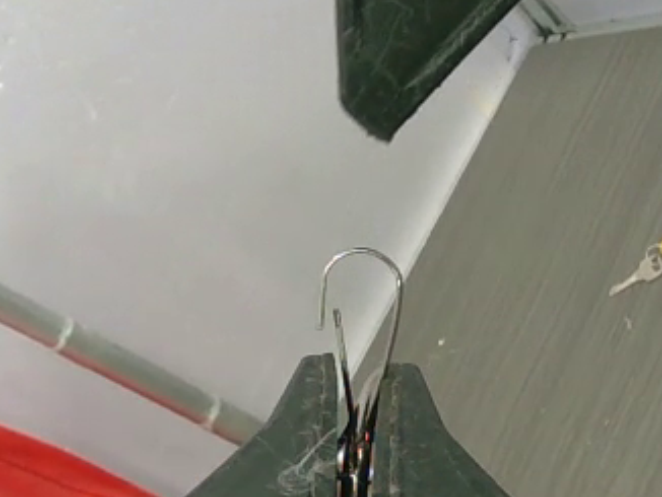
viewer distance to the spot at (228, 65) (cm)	80.8
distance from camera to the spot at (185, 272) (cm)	80.5
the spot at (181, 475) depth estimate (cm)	80.3
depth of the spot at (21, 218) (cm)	72.6
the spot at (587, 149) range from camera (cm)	79.7
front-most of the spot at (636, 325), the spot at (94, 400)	spot at (636, 325)
